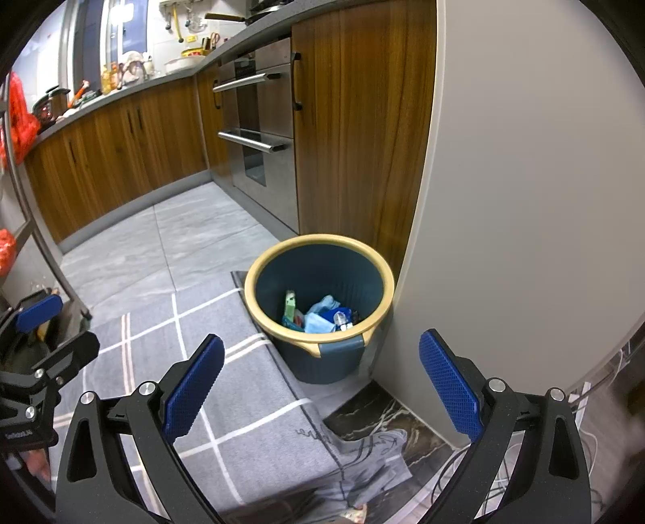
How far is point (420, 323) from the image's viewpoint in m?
0.343

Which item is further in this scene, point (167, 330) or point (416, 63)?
point (167, 330)

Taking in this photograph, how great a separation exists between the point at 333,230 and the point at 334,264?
11.6cm

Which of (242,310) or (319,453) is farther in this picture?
(242,310)

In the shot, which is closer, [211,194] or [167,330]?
[167,330]

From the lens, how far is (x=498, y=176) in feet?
0.571

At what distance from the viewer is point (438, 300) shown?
0.982 ft

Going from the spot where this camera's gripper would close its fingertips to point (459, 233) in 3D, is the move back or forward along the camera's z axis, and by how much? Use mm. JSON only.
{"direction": "forward", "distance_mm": 107}

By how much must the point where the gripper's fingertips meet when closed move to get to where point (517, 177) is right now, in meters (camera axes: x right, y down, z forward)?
(0.169, -0.114, 0.030)

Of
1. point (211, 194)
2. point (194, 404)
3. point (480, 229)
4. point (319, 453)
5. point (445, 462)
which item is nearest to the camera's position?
point (194, 404)

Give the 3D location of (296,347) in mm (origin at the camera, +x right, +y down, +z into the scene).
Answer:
(-42, 124, 366)

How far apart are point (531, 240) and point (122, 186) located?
67.53 inches

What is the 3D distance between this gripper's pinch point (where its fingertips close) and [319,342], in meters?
0.210

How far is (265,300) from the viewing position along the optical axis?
0.464 m

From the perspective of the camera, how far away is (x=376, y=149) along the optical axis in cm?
39.7

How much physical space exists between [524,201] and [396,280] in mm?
346

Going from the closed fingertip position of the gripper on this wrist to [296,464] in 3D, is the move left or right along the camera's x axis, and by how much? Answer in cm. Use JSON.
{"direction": "left", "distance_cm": 3.4}

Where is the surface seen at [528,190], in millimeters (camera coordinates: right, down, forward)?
(179, -67, 154)

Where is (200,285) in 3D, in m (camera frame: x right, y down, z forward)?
(-0.246, 0.038, 0.451)

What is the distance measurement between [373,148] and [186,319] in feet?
1.486

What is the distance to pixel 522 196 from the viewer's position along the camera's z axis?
162 millimetres

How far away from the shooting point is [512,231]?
185 mm

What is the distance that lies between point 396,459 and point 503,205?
0.481 m

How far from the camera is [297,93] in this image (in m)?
0.480

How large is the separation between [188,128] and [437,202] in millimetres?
1519

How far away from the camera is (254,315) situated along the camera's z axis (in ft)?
1.188

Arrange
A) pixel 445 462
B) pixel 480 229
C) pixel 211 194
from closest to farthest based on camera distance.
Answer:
pixel 480 229 < pixel 445 462 < pixel 211 194
